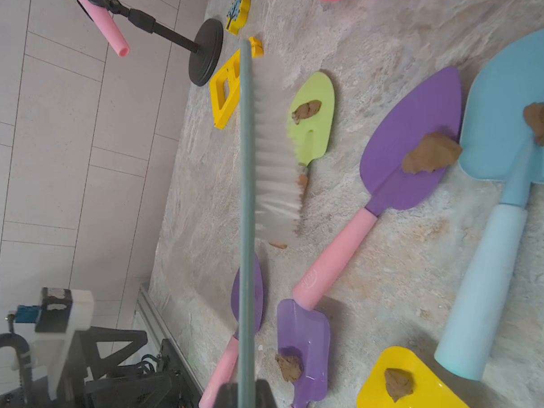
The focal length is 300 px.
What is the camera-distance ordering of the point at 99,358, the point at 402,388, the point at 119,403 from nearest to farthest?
the point at 402,388, the point at 119,403, the point at 99,358

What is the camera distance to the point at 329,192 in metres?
0.33

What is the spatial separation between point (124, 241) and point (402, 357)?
644 millimetres

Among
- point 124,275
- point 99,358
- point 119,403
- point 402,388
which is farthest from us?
point 124,275

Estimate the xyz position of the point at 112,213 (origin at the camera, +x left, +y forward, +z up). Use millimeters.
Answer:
(370, 661, -21)

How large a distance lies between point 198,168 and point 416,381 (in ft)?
1.57

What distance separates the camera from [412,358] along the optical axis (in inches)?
8.83

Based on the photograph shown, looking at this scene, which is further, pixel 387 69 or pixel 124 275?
pixel 124 275

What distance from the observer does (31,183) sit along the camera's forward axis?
56.2cm

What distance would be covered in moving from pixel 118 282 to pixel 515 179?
2.463 feet

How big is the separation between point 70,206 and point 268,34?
20.07 inches

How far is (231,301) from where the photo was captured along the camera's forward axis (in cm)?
44.0

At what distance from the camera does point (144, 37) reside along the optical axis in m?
0.63

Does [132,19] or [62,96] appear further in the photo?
[62,96]

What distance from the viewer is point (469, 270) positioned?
20.8 centimetres

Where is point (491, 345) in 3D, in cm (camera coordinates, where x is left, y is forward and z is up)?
(-13.3, 19.6, -8.2)

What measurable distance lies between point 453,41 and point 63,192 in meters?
0.68

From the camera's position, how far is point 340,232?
288 mm

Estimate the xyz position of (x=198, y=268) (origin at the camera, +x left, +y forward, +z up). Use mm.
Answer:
(135, 532, -110)

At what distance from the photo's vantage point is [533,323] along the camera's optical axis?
0.20 meters

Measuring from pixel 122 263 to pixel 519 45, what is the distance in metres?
0.75

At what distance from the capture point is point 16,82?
20.60 inches
